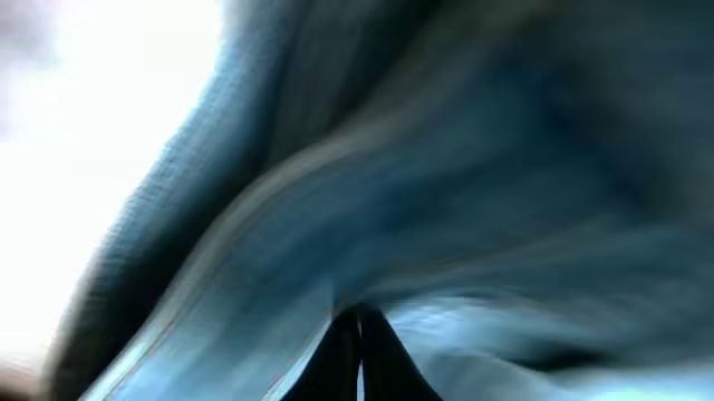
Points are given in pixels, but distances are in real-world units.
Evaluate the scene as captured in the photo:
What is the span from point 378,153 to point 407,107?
17mm

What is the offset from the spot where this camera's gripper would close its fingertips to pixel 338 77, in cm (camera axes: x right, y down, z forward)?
(-0.5, -6.9, 0.9)

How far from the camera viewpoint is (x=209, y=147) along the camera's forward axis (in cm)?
11.0

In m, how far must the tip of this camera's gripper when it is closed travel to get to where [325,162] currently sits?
0.052

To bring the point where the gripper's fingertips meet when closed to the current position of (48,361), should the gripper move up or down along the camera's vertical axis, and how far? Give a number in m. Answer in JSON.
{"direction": "down", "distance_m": 0.034}

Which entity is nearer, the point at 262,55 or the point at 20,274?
the point at 262,55

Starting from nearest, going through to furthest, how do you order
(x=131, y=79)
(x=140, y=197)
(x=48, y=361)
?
(x=131, y=79), (x=140, y=197), (x=48, y=361)

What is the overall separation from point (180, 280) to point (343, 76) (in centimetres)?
9.3

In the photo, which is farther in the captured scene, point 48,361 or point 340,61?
point 48,361

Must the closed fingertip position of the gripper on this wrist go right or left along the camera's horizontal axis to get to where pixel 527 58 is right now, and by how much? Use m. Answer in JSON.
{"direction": "right", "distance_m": 0.050}

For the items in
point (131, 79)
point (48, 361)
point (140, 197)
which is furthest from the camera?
point (48, 361)

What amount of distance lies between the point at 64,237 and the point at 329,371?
0.108 metres

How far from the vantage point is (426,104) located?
111 millimetres

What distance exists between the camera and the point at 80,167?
0.341ft

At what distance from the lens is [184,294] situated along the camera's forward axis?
0.133 meters

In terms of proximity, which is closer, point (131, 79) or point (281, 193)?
point (131, 79)

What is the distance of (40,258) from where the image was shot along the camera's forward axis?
0.120 meters

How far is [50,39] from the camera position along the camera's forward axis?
83 mm

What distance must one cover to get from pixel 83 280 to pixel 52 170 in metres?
0.048

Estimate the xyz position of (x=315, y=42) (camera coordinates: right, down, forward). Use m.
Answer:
(-0.012, -0.043, 0.098)

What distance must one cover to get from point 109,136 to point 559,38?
0.427 ft

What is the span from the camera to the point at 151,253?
0.127 metres

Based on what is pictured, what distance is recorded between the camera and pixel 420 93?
10.9 cm

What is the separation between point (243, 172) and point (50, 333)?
0.358 ft

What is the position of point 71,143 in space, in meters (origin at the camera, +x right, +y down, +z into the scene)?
(-0.079, -0.016, 0.099)

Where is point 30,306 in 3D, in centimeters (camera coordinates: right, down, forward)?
(-12.2, 4.0, 13.3)

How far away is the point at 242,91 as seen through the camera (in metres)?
0.102
